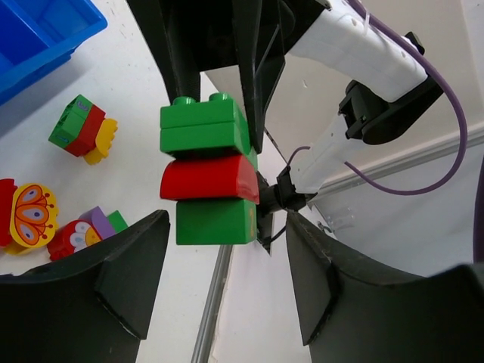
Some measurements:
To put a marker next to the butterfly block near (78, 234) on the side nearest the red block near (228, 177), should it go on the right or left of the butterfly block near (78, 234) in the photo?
right
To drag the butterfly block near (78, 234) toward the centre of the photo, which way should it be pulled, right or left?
right
